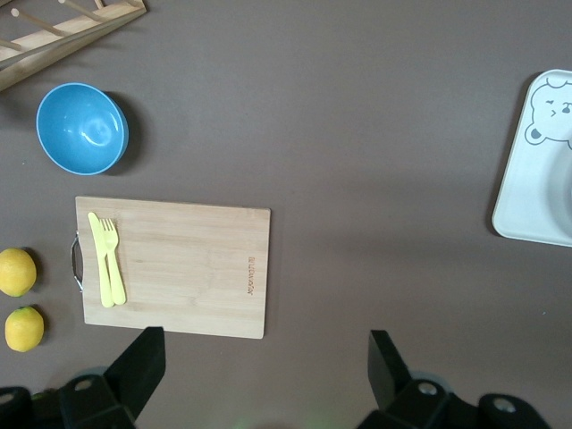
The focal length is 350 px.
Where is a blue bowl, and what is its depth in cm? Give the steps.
Pixel: (82, 130)
Edges: (51, 158), (110, 99)
Apparent size = sqrt((110 - 51)^2 + (158 - 99)^2) = 83 px
Physical size: about 13.1 cm
Distance from the camera = focal length * physical size / apparent size = 350 * 13.1 / 83 = 55.2 cm
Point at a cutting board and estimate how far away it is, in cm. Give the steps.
Pixel: (193, 259)
Edges: (83, 261), (267, 274)
Apparent size = sqrt((267 - 83)^2 + (274 - 261)^2) = 184 px
Physical size: about 32.6 cm
Distance from the camera = focal length * physical size / apparent size = 350 * 32.6 / 184 = 62.0 cm
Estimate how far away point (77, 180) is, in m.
0.586
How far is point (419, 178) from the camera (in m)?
0.568
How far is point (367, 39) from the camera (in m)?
0.525
